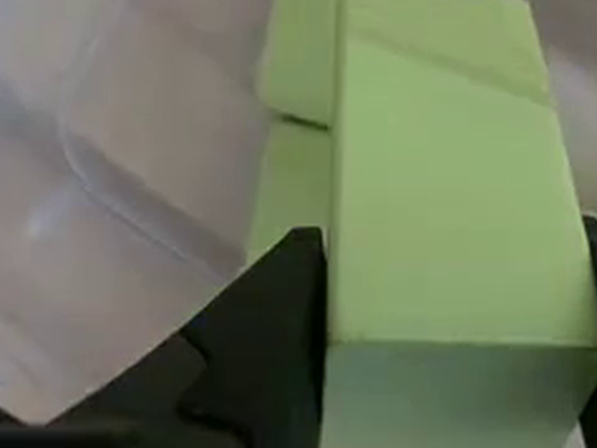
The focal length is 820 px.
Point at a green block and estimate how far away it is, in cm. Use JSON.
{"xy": [462, 303], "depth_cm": 8.6}
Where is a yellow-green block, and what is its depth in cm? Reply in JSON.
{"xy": [293, 169], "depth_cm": 15.9}
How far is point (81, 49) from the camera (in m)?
0.192
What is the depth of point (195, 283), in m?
0.212
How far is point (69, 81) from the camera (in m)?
0.196
